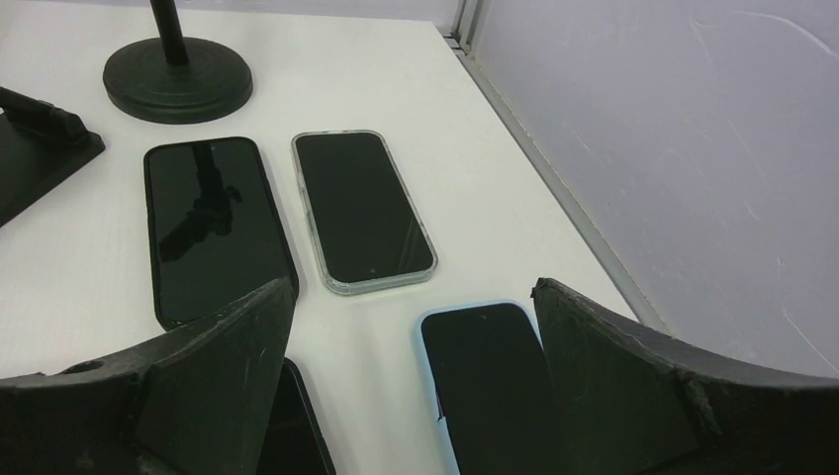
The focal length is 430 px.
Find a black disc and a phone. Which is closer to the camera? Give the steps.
Black disc: pixel (161, 93), depth ≈ 33.2 cm
Phone: pixel (374, 249), depth ≈ 27.7 cm
Compare the depths: 27.7 < 33.2
Closer to the camera: phone
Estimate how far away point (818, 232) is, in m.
0.249
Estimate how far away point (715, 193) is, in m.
0.302
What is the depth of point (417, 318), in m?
0.260
